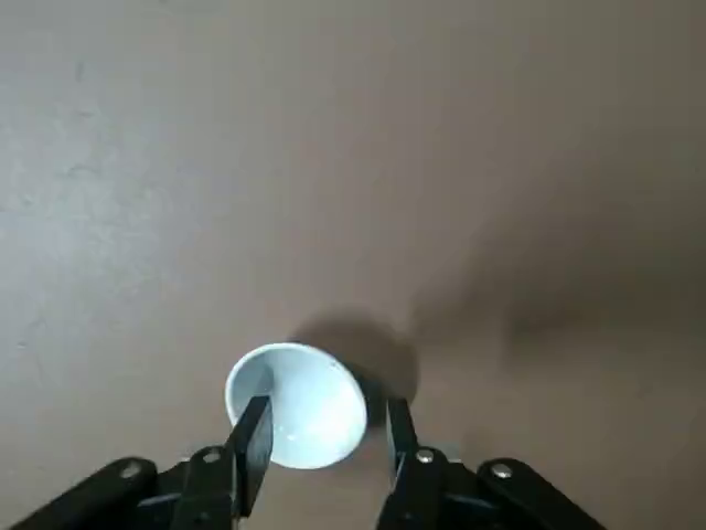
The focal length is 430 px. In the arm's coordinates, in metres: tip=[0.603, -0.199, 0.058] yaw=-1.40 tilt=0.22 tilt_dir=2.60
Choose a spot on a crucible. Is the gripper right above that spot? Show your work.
Crucible: pixel (309, 407)
Spot straight below the gripper: (345, 372)
Offset right in the picture ≈ -0.020 m
Offset up in the picture ≈ -0.029 m
Picture right, in the arm's axes = (cos(yaw), sin(yaw)) = (cos(-1.40), sin(-1.40)) = (0.170, -0.985)
Picture up, in the arm's axes = (-sin(yaw), cos(yaw)) = (0.985, 0.170)
Move = offset right * picture right + offset up * picture up = -0.020 * (0.170, -0.985) + (-0.029) * (0.985, 0.170) = (-0.032, 0.015) m
Goal = tip + move = (0.603, -0.199) + (-0.032, 0.015) = (0.571, -0.184) m
Distance to move = sqrt((-0.032)^2 + 0.015^2) = 0.035 m
Lined up (within 0.02 m)? 0.035 >= 0.02, so no
